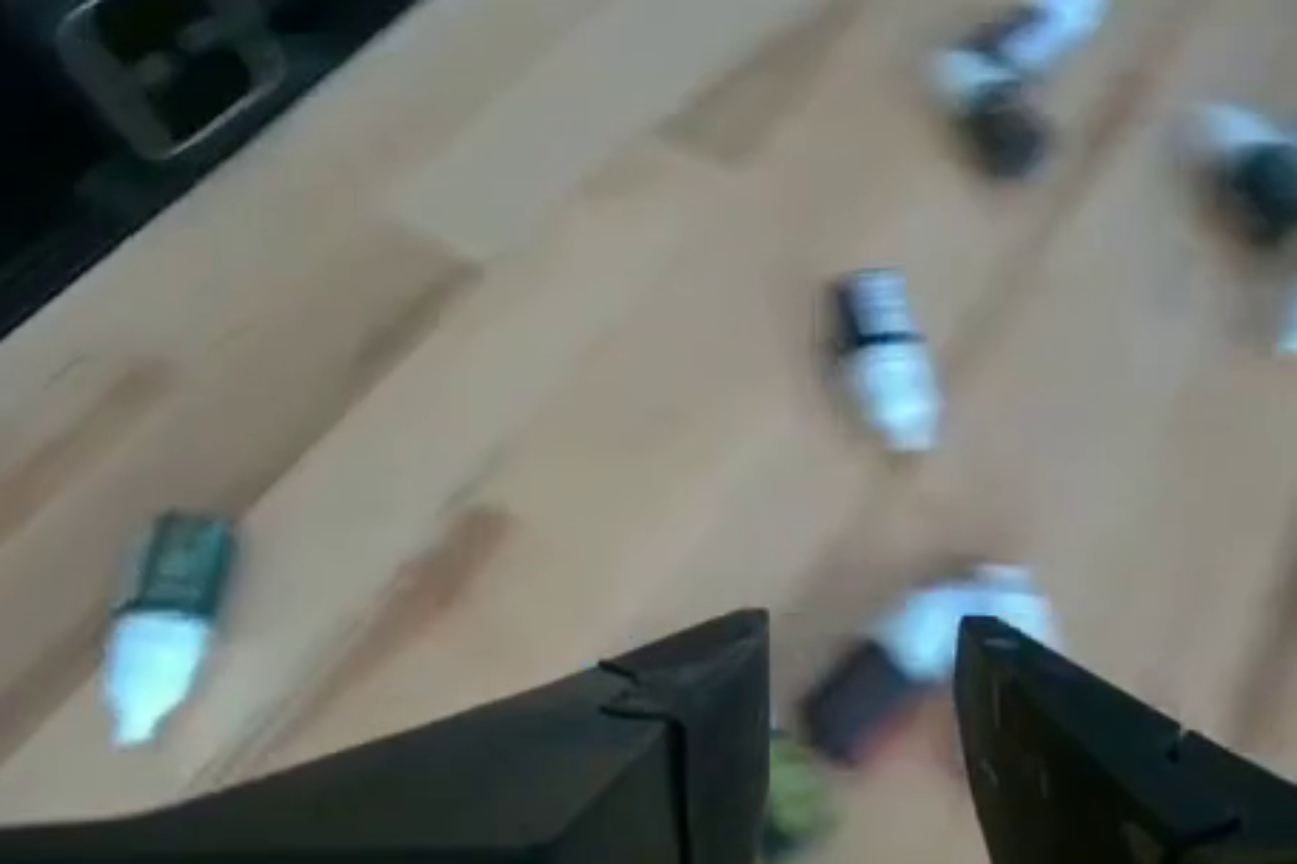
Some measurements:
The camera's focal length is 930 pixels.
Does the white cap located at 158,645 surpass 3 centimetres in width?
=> no
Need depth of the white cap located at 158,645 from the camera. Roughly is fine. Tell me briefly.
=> The depth of the white cap located at 158,645 is 19 centimetres.
